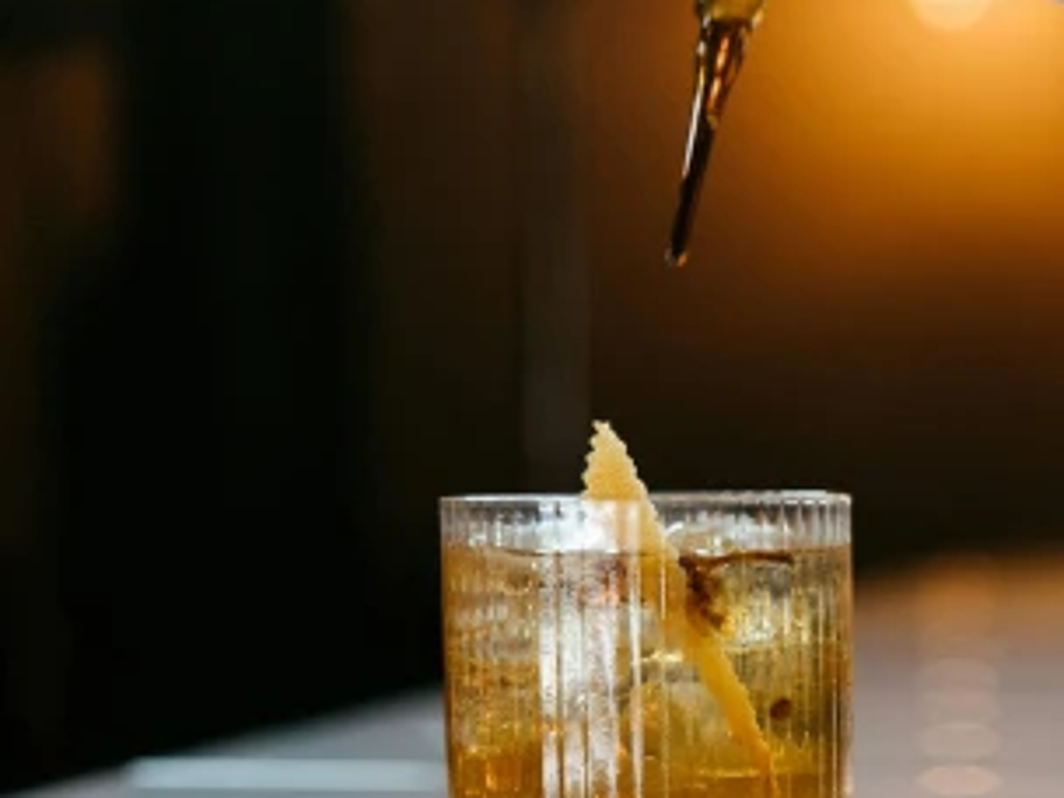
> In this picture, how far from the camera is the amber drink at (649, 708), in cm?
The depth is 107.1 centimeters.
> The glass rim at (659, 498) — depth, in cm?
Depth: 110.4 centimeters.
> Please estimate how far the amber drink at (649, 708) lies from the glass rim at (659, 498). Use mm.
It comes to 54 millimeters.
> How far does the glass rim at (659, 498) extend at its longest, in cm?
It comes to about 8.3 centimeters.
